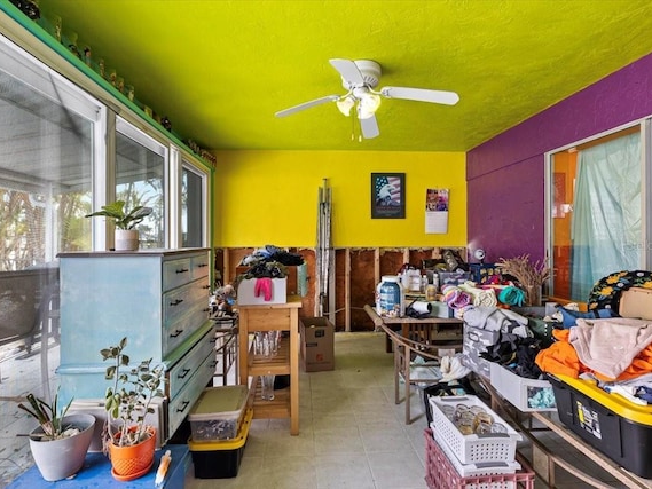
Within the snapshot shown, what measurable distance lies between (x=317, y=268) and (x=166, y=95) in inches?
113

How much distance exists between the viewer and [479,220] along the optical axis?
184 inches

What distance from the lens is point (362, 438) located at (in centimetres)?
230

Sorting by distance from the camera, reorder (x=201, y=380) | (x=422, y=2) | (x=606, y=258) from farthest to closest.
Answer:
(x=606, y=258) > (x=201, y=380) > (x=422, y=2)

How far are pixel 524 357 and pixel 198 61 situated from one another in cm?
275

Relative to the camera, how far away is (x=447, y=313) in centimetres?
270

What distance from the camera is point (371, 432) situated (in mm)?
2373

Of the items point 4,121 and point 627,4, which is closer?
point 4,121

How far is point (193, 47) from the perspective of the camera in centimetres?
212

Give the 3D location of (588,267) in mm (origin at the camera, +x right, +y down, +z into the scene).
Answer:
(2347, 207, 2963)

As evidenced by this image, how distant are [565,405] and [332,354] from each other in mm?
2332

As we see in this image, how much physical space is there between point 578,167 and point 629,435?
276 centimetres

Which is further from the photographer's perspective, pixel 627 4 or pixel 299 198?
pixel 299 198

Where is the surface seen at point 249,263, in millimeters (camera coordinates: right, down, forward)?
(-573, 146, 2385)

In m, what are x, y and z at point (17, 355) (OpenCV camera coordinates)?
(-1.45, 0.52, 1.48)

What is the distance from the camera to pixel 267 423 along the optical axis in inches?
96.9

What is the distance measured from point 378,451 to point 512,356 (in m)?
1.11

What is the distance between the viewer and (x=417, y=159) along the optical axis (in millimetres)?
4908

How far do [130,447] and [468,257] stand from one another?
4741 mm

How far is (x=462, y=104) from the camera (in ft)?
10.4

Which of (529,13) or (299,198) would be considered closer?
(529,13)

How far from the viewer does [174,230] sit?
11.1 feet

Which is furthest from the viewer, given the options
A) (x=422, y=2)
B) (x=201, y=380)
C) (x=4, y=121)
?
(x=201, y=380)
